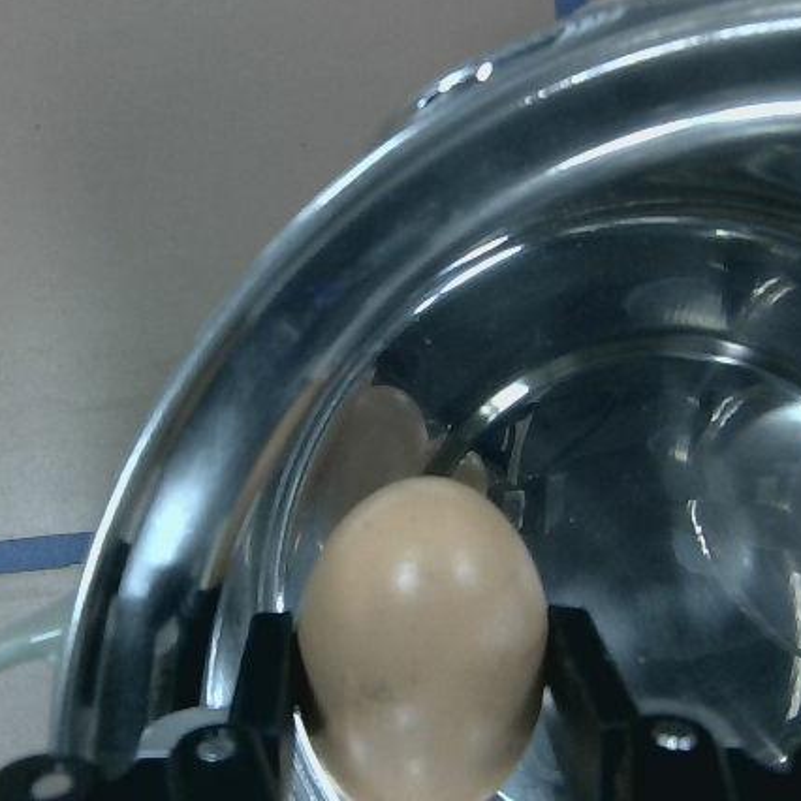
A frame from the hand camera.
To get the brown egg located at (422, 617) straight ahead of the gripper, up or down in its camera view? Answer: up
